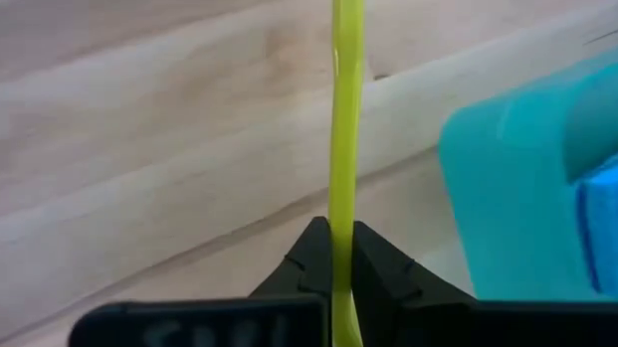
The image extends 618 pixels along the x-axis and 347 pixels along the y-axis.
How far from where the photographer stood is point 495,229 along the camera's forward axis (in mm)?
161

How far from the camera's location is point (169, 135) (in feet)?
0.43

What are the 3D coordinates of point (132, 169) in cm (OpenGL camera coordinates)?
(-7.0, 0.2, -12.8)

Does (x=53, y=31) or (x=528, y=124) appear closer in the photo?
(x=53, y=31)

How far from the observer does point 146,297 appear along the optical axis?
0.439ft

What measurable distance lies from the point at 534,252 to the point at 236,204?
151 mm

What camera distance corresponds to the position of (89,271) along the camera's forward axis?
0.13 m

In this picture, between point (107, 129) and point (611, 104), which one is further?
point (611, 104)

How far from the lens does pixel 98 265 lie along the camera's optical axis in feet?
0.42

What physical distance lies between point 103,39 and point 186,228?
7.9 cm

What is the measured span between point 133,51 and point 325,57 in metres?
0.08

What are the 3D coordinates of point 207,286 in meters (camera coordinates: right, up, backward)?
(-0.044, -0.049, -0.140)

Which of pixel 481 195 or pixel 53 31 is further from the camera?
pixel 481 195

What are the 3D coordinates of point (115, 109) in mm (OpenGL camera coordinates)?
(-74, 25, -125)

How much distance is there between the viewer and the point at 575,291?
16.3cm

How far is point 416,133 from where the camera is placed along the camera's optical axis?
0.16 m

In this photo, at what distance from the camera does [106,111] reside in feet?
0.41

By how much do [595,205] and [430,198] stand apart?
8.1 cm

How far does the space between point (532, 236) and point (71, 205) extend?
8.27 inches

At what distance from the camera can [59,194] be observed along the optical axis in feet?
0.40

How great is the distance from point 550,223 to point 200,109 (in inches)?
7.00
